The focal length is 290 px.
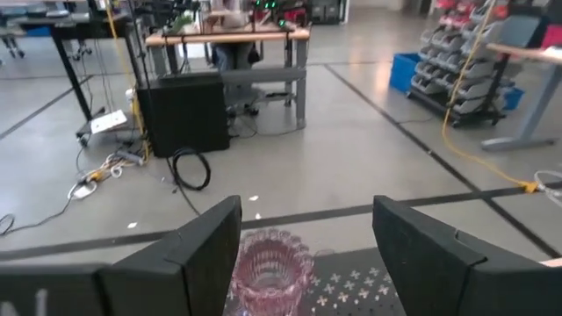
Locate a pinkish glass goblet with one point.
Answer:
[267,269]

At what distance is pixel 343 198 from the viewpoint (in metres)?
1.842

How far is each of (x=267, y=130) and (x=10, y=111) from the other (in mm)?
2814

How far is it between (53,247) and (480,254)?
6.445 feet

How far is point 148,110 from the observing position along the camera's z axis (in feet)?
6.488

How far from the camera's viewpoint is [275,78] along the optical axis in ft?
8.123

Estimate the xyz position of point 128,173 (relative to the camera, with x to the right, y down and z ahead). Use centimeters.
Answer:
(-113.0, 9.4, 206.6)

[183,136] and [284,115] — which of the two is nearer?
[183,136]

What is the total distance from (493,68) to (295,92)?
1766mm

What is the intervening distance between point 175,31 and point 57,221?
63.53 inches

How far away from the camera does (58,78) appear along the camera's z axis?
399.8 centimetres

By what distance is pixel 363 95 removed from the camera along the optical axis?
3461mm

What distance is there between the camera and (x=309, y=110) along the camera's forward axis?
307.2 cm

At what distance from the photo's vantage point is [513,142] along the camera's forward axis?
2.369 m

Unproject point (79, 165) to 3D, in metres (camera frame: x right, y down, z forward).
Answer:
(-1.561, 0.038, 2.156)

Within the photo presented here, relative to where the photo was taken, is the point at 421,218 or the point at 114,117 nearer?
the point at 421,218

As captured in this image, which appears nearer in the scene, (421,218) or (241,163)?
(421,218)

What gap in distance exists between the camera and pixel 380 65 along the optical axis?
453.8 cm
